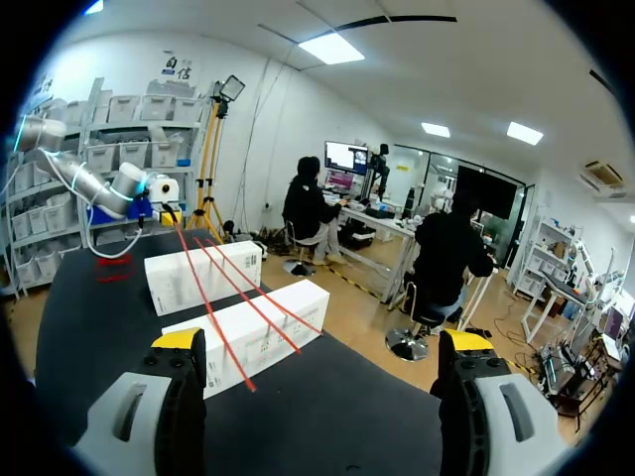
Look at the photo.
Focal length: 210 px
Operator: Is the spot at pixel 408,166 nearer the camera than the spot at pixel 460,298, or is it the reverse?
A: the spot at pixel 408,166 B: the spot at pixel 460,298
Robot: B: the spot at pixel 460,298
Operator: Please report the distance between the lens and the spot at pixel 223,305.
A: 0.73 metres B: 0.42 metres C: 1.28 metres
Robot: B: 0.42 metres
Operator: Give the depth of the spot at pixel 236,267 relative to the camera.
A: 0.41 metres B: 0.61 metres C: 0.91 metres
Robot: A: 0.41 metres
